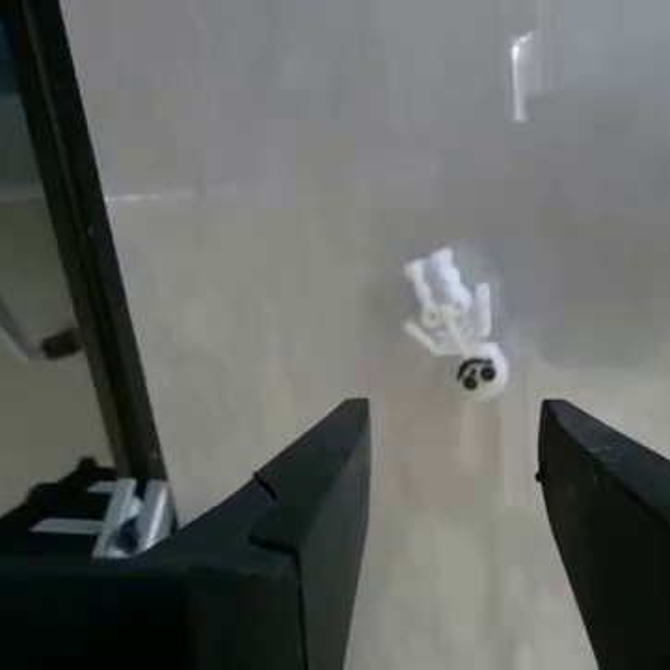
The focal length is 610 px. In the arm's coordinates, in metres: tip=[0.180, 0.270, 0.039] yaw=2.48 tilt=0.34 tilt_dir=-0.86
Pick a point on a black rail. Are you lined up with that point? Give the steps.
Black rail: pixel (90, 280)
Where the gripper would land: (505, 373)
Error right in the picture ≈ -0.111 m
Error up in the picture ≈ 0.016 m
Picture right, in the arm's axes = (cos(yaw), sin(yaw)) = (cos(2.48), sin(2.48)) = (-0.789, 0.614)
Picture up, in the arm's axes = (-sin(yaw), cos(yaw)) = (-0.614, -0.789)
Move = error right × picture right + error up × picture up = -0.111 × (-0.789, 0.614) + 0.016 × (-0.614, -0.789) = (0.078, -0.081) m
Goal = tip + move = (0.180, 0.270) + (0.078, -0.081) = (0.258, 0.189) m
Length of the move = √(0.078² + (-0.081)²) = 0.112 m
Lined up (within 0.02 m)? 0.112 ≥ 0.02, so no
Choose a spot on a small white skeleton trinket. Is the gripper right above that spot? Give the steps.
Small white skeleton trinket: pixel (456, 332)
Where the gripper would land: (505, 373)
Error right in the picture ≈ -0.012 m
Error up in the picture ≈ 0.009 m
Picture right, in the arm's axes = (cos(yaw), sin(yaw)) = (cos(2.48), sin(2.48)) = (-0.789, 0.614)
Picture up, in the arm's axes = (-sin(yaw), cos(yaw)) = (-0.614, -0.789)
Move = error right × picture right + error up × picture up = -0.012 × (-0.789, 0.614) + 0.009 × (-0.614, -0.789) = (0.004, -0.014) m
Goal = tip + move = (0.180, 0.270) + (0.004, -0.014) = (0.184, 0.256) m
Length of the move = √(0.004² + (-0.014)²) = 0.015 m
Lined up (within 0.02 m)? 0.015 < 0.02, so yes
